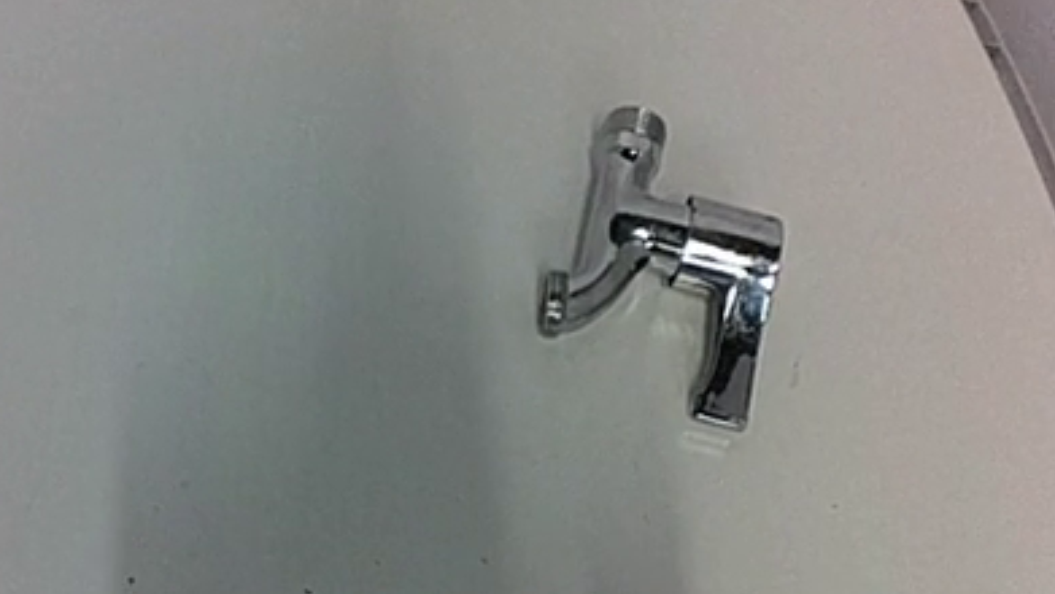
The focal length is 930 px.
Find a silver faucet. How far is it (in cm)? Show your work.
Position in the image: (713, 249)
Edge pixels: (582, 231), (769, 300)
Apparent span = sqrt((769 - 582)^2 + (300 - 231)^2) = 199 px
Physical span: about 6.0 cm
Depth = focal length * physical span / apparent span = 930 * 6.0 / 199 = 28.0 cm
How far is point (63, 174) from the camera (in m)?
0.28
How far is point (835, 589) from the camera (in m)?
0.24
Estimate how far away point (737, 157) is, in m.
0.30
